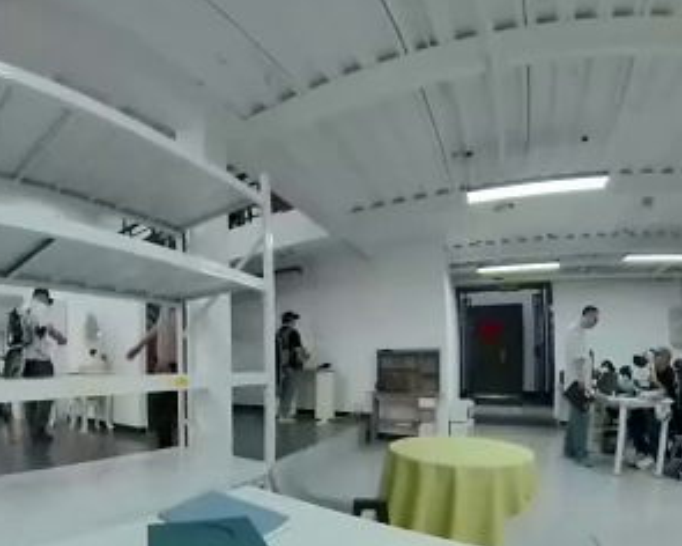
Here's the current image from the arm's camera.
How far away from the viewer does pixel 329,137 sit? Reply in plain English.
From the lens, pixel 329,137 is about 295.3 cm away.
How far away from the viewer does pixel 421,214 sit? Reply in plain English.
From the lens, pixel 421,214 is about 406.0 cm away.
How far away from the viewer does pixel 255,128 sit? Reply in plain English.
From the lens, pixel 255,128 is about 254.0 cm away.
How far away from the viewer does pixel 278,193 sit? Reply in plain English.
From the lens, pixel 278,193 is about 311.6 cm away.
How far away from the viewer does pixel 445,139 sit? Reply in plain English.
From the lens, pixel 445,139 is about 305.6 cm away.
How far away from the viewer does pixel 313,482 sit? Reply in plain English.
From the lens, pixel 313,482 is about 274.8 cm away.
